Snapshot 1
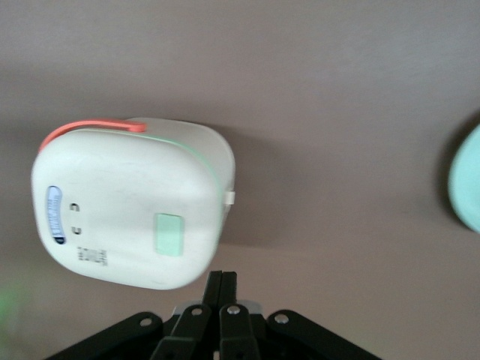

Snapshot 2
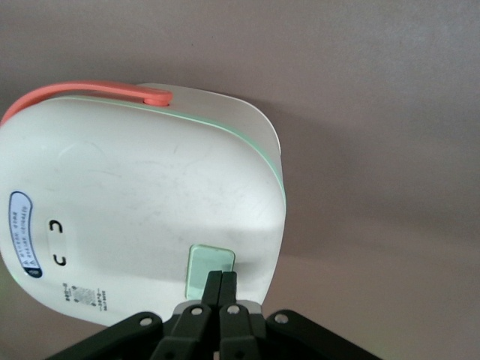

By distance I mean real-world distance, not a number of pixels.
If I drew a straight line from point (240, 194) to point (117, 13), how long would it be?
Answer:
25.5 cm.
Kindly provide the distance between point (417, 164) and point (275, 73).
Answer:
18.2 cm.
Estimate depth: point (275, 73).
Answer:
29.4 cm.
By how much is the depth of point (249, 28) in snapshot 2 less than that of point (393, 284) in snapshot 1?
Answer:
18.7 cm.
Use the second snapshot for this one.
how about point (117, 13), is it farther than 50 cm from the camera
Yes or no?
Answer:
No.
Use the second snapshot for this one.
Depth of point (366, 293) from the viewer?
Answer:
39.1 cm.
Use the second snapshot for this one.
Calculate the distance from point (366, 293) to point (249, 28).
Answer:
36.0 cm.
